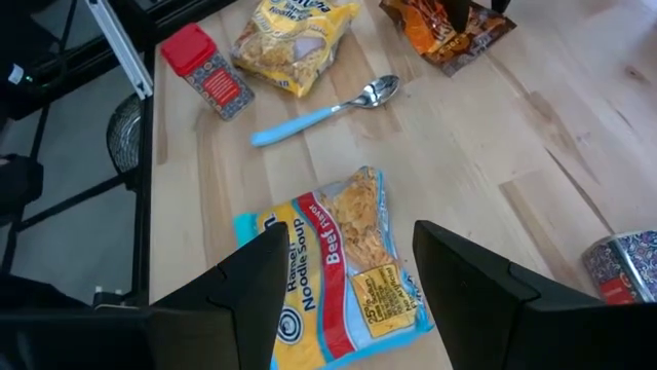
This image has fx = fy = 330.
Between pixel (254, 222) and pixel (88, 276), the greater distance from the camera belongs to pixel (88, 276).
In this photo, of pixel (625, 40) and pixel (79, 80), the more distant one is pixel (79, 80).
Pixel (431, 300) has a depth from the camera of 10cm.
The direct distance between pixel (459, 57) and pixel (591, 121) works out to 12cm.
